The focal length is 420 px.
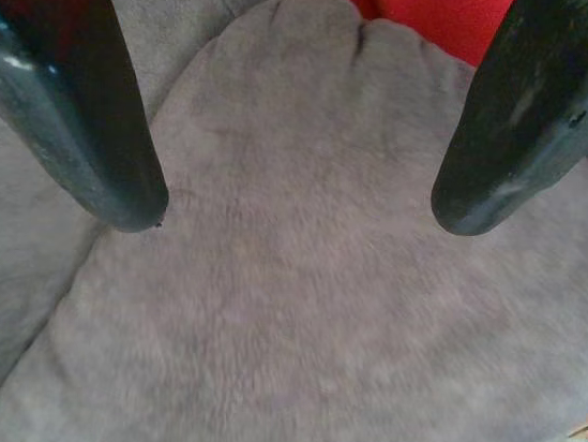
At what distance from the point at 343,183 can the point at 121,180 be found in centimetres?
8.9

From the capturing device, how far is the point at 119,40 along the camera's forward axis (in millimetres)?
72

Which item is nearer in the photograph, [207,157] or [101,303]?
[207,157]

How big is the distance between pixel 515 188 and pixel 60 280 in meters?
0.280

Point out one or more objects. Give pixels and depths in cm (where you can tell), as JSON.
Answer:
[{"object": "grey armrest", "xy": [295, 298], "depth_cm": 16.4}, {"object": "pillow", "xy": [423, 8]}]

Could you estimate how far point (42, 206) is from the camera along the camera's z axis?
9.21 inches

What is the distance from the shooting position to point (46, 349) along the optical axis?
271 millimetres

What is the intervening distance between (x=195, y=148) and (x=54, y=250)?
14.2 centimetres

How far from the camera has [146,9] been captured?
0.198 metres

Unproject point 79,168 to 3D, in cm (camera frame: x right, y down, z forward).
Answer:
(-3.4, -0.8, 6.8)

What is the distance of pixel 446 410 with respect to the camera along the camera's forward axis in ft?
0.602

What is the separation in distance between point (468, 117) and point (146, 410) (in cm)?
20.7

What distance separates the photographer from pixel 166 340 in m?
0.192

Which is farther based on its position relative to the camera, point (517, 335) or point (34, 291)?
point (34, 291)

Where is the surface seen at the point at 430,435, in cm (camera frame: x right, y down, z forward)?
(6.4, 10.0, 19.4)

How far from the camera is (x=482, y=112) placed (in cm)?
7.9

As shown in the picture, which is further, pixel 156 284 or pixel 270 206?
pixel 156 284

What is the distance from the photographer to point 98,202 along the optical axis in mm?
79
